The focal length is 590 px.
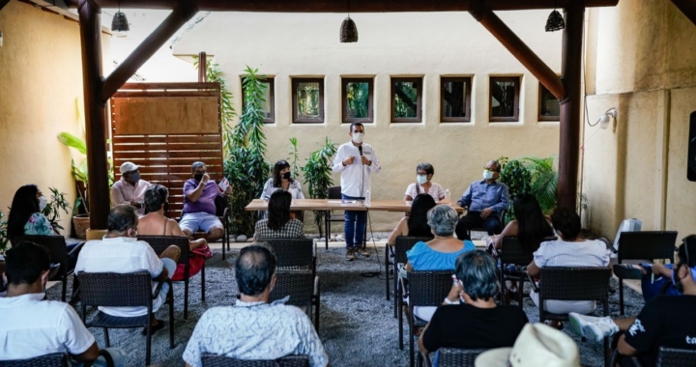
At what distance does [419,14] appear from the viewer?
972cm

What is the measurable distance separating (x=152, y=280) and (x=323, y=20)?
6.59m

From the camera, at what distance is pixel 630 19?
25.5 feet

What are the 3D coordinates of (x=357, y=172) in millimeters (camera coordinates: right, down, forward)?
(117, -142, 7543)

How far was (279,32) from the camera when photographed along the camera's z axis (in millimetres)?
9789

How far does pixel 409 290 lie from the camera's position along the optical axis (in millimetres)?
3898

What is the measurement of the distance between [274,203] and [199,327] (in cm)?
264

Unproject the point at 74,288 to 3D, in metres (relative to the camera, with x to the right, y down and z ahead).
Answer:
(-2.20, 0.85, 4.77)

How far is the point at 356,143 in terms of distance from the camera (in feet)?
24.7

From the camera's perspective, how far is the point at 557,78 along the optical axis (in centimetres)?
738

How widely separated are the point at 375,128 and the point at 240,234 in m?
2.85

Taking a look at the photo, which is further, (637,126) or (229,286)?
(637,126)

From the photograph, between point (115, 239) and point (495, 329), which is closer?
point (495, 329)

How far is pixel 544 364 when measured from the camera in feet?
5.88

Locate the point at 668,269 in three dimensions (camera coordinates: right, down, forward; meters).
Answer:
(2.28, 0.62, 4.21)

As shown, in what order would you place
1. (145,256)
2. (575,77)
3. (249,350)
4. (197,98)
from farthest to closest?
(197,98)
(575,77)
(145,256)
(249,350)

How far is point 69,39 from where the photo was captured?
9.58m

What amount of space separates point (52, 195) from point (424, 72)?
6.09m

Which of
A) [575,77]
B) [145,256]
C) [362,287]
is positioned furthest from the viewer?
[575,77]

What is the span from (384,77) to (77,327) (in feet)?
25.5

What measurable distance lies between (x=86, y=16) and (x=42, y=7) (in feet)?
6.37

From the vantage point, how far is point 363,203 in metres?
7.04

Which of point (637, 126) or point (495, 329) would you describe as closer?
point (495, 329)
